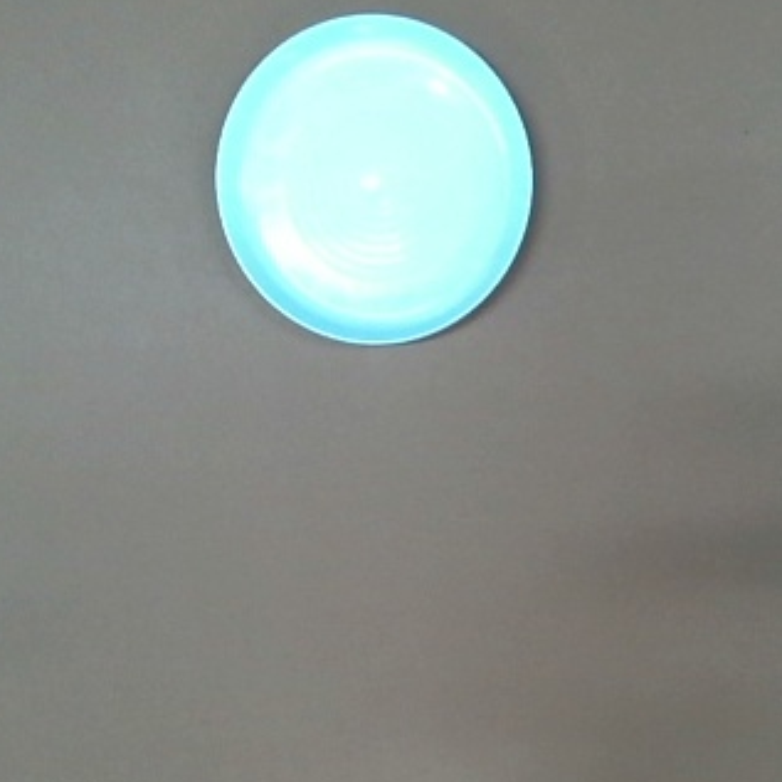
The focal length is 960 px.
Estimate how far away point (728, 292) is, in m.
0.577
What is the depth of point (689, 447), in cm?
59.4
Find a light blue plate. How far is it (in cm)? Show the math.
Position in the image: (371, 159)
Edges: (373, 16), (373, 344)
Size in the image = 344 − 16 = 328 px
Real size ≈ 18.6 cm
Depth = focal length × real size / size in the image = 960 × 18.6 / 328 = 54.4 cm
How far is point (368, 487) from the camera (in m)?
0.606
